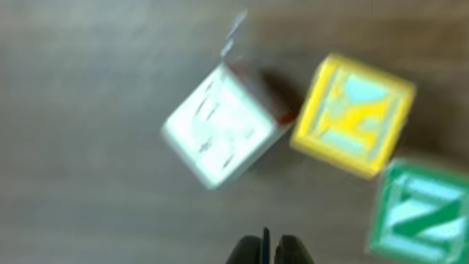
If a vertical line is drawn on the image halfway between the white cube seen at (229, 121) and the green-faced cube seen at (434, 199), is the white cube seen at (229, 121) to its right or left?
Left.

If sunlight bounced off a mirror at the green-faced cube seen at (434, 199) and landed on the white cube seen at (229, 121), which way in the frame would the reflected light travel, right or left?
Left.

